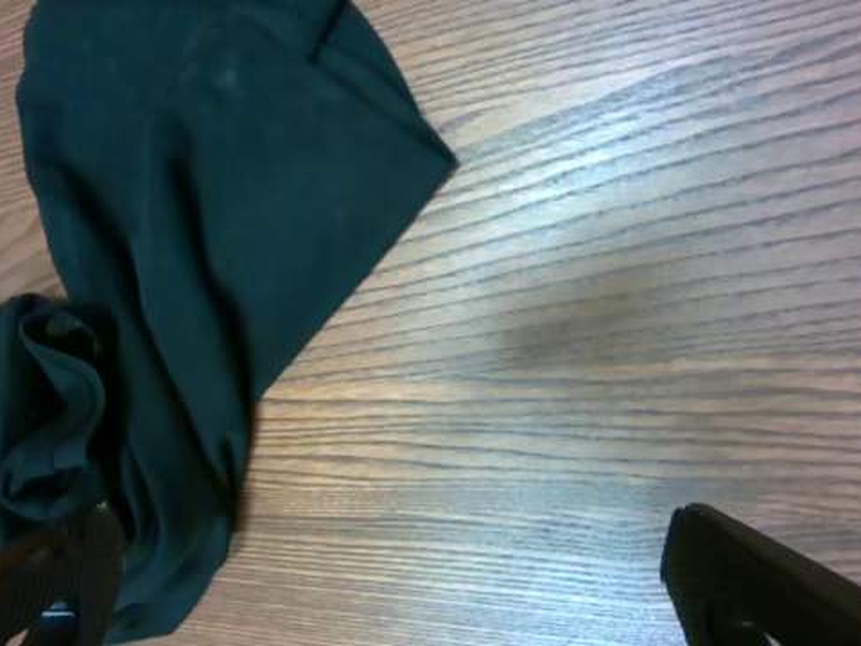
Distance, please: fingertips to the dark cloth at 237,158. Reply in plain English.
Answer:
Measured from the fingertips, the dark cloth at 237,158 is 0.237 meters away.
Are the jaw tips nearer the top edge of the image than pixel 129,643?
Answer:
Yes.
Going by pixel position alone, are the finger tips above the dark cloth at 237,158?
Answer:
No.
